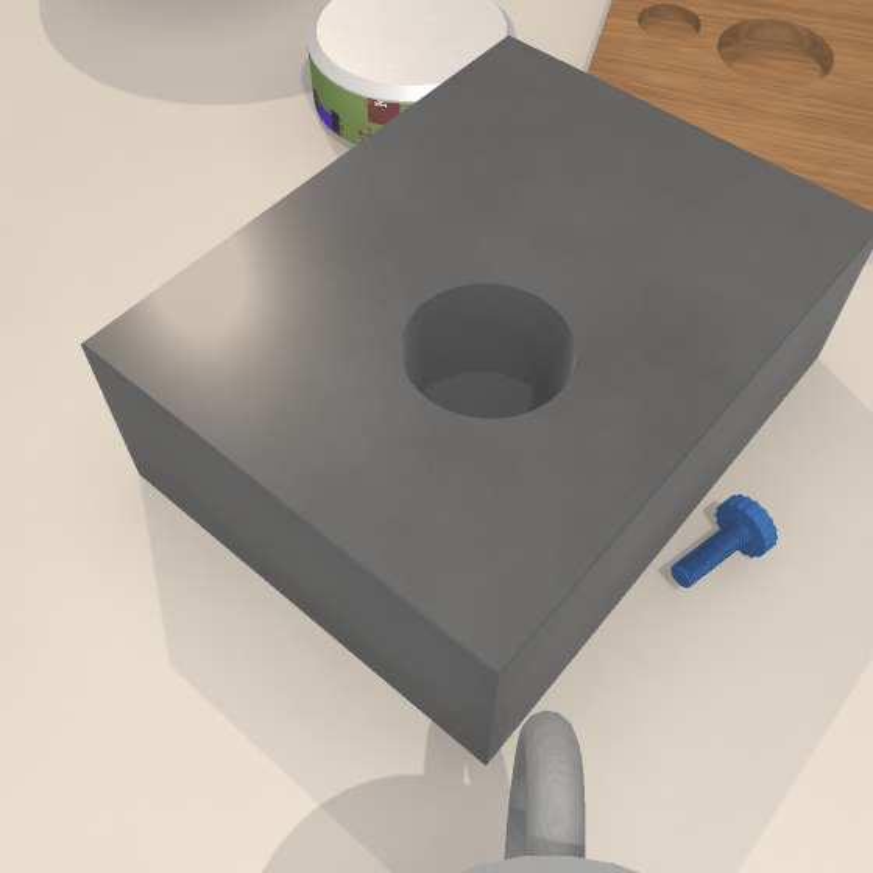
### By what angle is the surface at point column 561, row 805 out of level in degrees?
8°

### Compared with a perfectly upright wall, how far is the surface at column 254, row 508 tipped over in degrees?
0°

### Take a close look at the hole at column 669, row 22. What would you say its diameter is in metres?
0.03 metres

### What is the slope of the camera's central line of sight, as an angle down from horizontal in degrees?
55°

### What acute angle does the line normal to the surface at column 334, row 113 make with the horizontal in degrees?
0°

